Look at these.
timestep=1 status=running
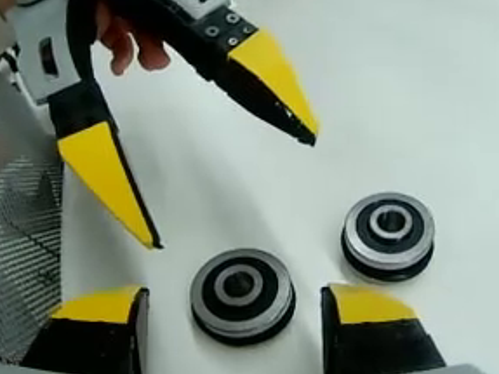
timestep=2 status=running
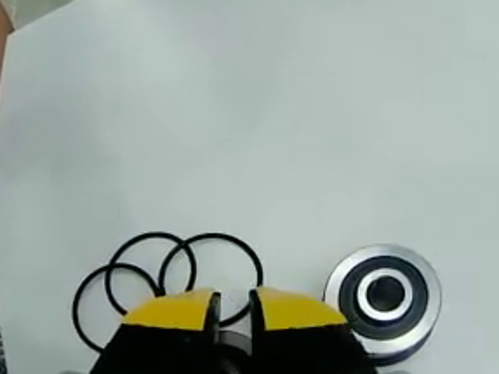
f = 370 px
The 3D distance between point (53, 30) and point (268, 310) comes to 42.3 cm.
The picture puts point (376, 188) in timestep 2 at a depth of 16.4 cm.
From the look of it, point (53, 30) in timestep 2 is 37.0 cm from the camera.
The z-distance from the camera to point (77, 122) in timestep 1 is 12.2 cm.
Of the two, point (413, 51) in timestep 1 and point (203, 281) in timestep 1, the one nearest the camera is point (203, 281) in timestep 1.
